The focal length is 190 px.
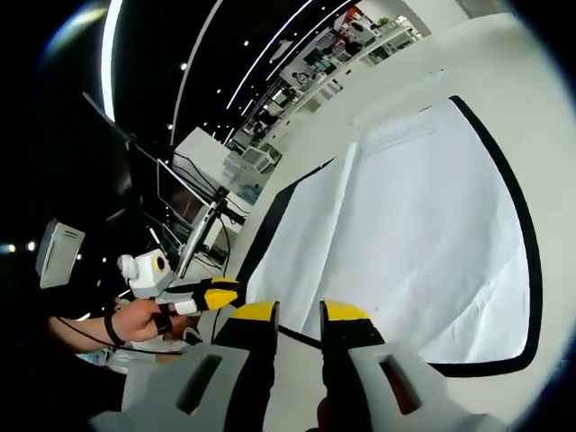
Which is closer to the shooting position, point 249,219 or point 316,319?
point 316,319

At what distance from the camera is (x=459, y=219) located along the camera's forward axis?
10.0 cm

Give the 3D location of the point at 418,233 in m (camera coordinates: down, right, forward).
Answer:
(0.011, 0.096, 0.127)

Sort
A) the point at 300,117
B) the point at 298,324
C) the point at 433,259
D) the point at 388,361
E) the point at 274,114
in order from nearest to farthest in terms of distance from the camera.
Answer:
the point at 388,361
the point at 433,259
the point at 298,324
the point at 300,117
the point at 274,114

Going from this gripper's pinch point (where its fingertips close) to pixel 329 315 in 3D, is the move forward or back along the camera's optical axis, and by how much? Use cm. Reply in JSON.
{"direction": "back", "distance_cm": 3.3}

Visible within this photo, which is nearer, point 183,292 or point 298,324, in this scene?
point 298,324

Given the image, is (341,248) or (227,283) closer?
(341,248)

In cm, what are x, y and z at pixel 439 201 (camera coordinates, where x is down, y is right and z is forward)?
(-1.6, 11.9, 12.3)

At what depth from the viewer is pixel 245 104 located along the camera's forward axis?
4.677 m

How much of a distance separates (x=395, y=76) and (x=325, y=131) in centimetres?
28.9

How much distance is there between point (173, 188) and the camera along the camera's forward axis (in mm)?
566

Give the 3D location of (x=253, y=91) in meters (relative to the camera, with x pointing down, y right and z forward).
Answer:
(-3.757, -1.227, 4.530)

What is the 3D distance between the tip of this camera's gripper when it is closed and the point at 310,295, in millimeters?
66

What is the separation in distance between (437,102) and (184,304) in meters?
0.487

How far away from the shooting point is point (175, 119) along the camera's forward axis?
119.12 inches

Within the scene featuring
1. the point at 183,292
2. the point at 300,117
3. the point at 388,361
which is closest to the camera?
the point at 388,361

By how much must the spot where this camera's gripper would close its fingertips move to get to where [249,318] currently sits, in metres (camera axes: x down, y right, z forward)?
(-0.013, -0.027, -0.041)

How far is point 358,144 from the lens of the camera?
0.286 m

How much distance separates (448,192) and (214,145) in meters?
5.079

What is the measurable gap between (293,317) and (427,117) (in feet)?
1.005

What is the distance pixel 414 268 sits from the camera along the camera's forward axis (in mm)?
114

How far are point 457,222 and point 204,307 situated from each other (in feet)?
1.030

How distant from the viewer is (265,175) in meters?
3.570

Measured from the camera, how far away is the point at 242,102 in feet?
15.150

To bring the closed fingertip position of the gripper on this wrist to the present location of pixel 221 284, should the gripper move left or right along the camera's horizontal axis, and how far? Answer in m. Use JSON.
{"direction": "left", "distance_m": 0.130}

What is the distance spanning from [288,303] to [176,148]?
5.001m

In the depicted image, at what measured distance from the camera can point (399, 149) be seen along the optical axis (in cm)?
19.8
